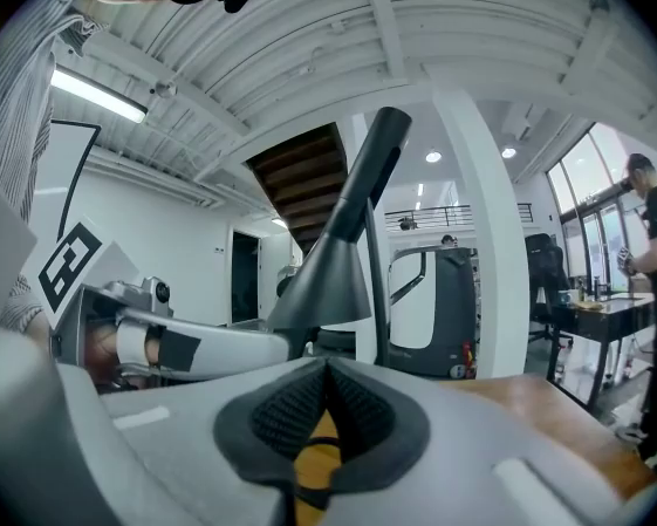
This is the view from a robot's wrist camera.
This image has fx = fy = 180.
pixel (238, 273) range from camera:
137 in
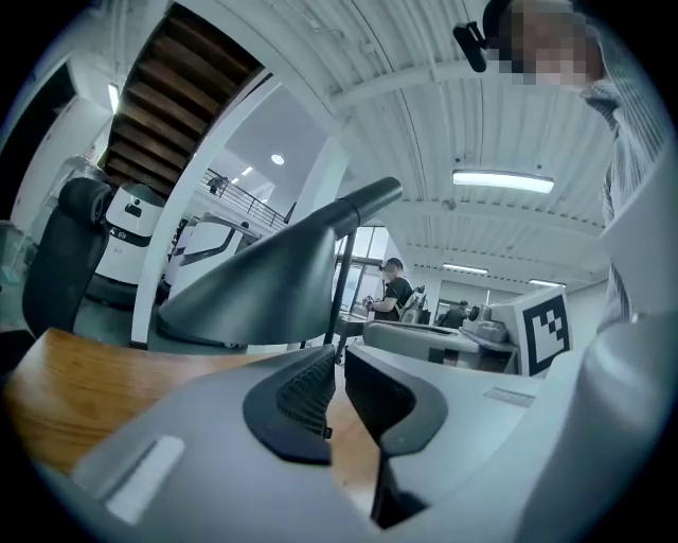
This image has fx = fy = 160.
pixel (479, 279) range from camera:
176 in
